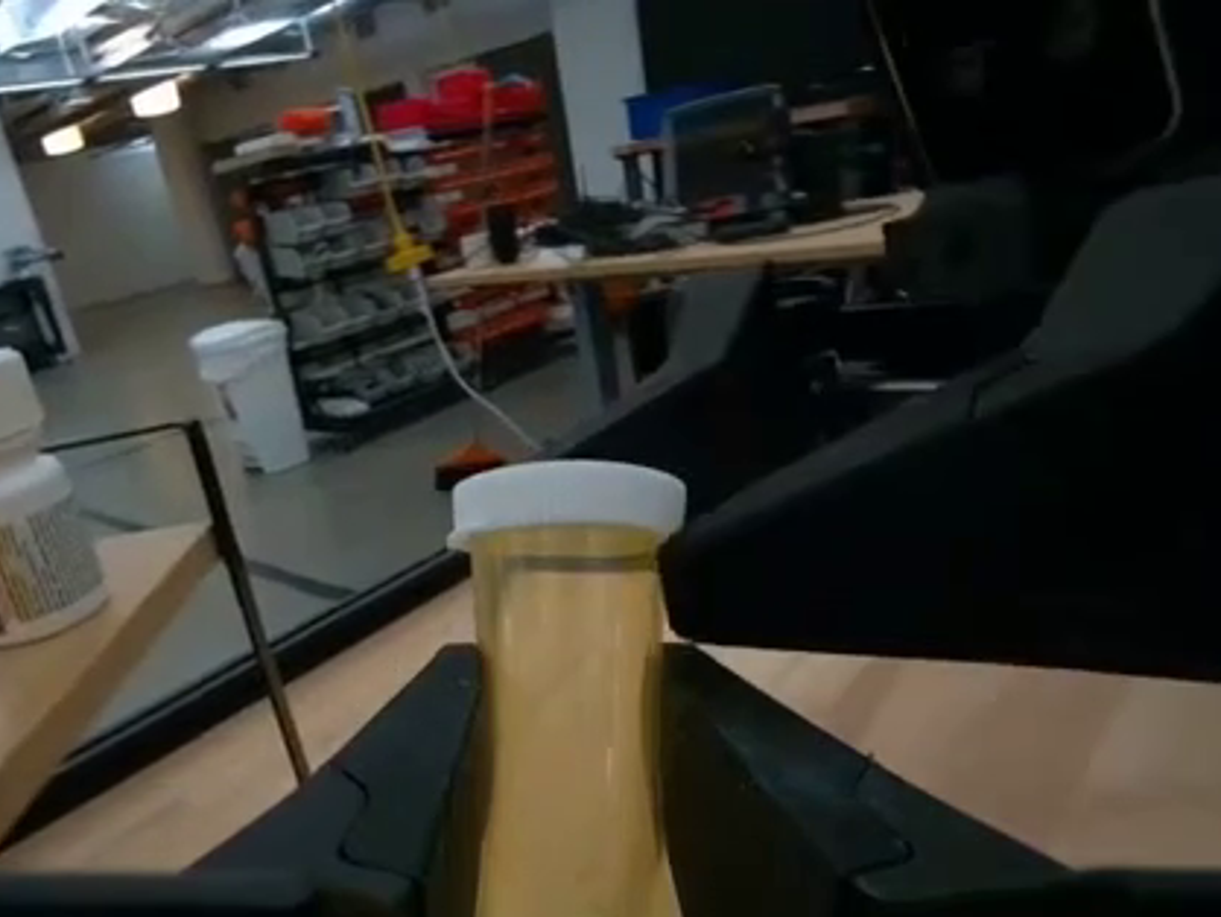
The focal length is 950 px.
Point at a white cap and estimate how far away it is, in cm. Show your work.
Location: (556, 492)
Opposite edges: (455, 507), (685, 494)
Size in pixels = sqrt((685 - 455)^2 + (507 - 494)^2) = 230 px
True size ≈ 2.5 cm
Distance from the camera = focal length * true size / size in pixels = 950 * 2.5 / 230 = 10.3 cm
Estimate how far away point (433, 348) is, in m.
4.08
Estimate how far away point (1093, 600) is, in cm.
10.5
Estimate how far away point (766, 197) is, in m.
2.40
